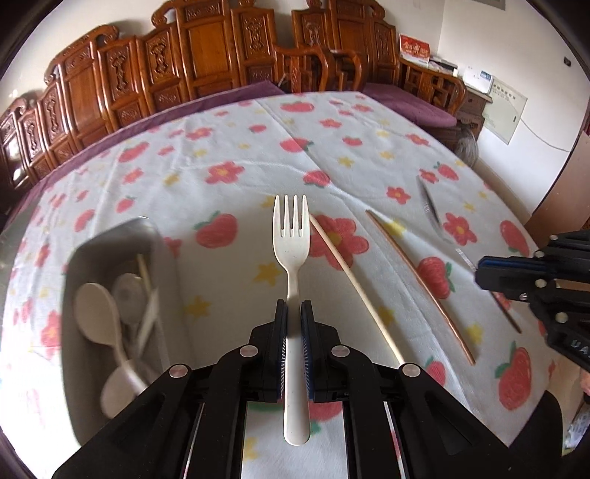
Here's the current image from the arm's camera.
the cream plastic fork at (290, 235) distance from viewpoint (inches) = 5.9
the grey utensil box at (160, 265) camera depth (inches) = 6.3
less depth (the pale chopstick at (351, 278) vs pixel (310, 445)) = pixel (310, 445)
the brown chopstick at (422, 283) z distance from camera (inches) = 7.8
